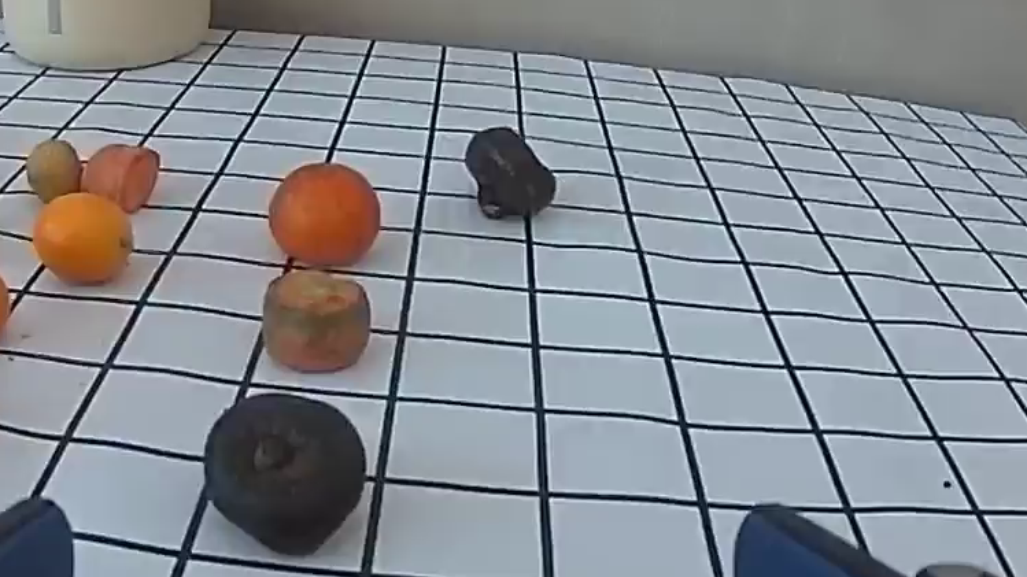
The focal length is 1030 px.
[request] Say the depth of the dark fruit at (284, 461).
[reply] 25.7 centimetres
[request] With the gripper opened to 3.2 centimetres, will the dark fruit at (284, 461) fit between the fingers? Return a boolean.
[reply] False
